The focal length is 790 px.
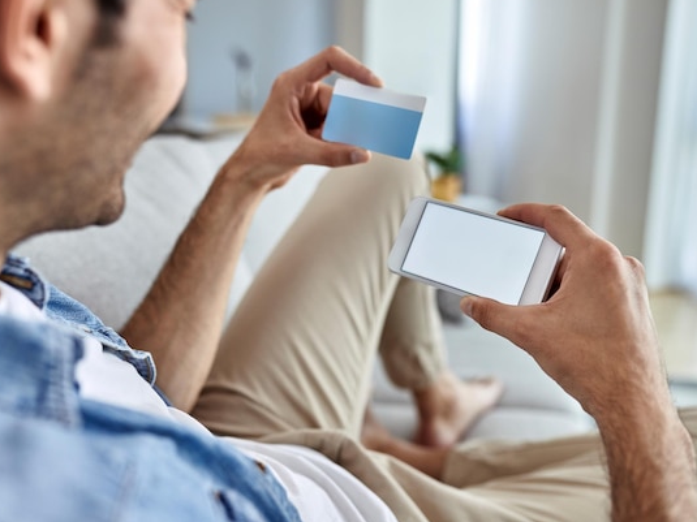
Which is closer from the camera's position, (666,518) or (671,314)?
(666,518)

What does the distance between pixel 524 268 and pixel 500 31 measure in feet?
9.59

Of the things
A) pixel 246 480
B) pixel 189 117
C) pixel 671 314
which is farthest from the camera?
pixel 189 117

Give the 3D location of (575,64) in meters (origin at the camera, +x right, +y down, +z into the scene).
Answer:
(0.83, -0.72, 2.93)

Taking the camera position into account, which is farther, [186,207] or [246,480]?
[186,207]

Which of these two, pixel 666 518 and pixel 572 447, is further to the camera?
pixel 572 447

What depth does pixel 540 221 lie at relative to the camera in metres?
0.70

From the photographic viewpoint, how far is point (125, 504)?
39 cm

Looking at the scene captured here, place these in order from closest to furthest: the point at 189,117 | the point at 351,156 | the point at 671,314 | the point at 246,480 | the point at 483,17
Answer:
1. the point at 246,480
2. the point at 351,156
3. the point at 671,314
4. the point at 483,17
5. the point at 189,117

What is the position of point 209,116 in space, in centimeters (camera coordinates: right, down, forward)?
(-77, -79, 432)

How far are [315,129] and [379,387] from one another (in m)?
0.65

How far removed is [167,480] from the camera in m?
0.43

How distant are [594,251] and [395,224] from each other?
428mm

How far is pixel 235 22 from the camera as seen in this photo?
418 centimetres

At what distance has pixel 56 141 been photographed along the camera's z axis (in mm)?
446

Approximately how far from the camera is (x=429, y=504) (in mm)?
727

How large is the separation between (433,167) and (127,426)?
9.35ft

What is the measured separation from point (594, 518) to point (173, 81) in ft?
1.77

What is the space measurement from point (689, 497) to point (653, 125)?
98.1 inches

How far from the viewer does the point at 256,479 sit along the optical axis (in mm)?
529

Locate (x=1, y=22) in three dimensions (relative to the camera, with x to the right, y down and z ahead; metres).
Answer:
(-0.18, -0.12, 0.40)

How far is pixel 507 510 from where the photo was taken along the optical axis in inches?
28.5

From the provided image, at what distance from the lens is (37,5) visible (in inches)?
16.3
